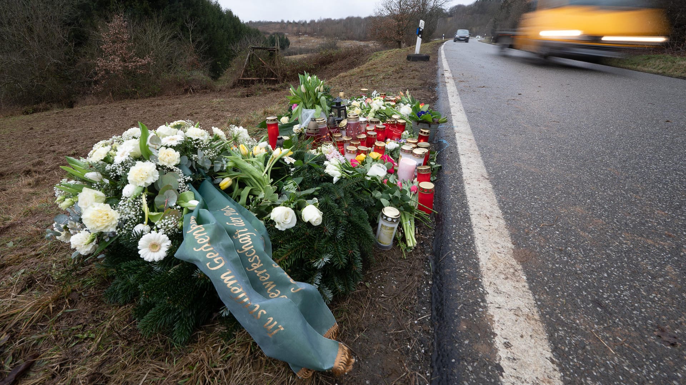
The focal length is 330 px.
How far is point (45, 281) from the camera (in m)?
1.435
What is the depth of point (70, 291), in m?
1.372
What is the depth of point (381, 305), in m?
1.356
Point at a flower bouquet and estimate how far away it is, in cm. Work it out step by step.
Position in the image: (308, 99)
Opposite edges: (304, 126), (312, 75)
Size in the image = √((312 - 304)² + (126 - 75)²) = 52 px
Real size ≈ 42.1 cm
Distance from the camera = focal length · real size / size in the image = 330 · 42.1 / 52 = 267.2 cm
